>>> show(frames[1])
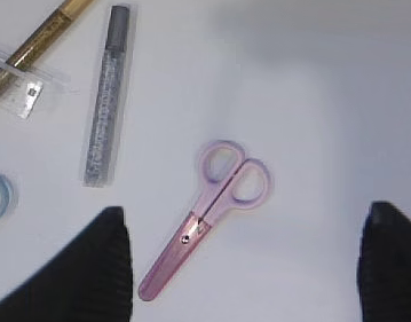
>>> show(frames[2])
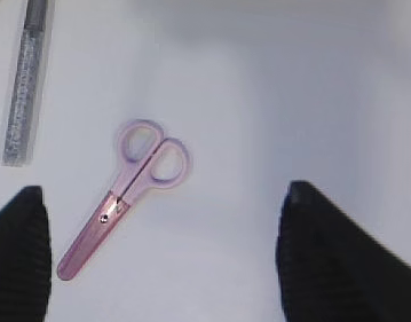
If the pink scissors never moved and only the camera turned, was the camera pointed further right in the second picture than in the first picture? yes
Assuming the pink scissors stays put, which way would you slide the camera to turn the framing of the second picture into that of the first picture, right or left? left
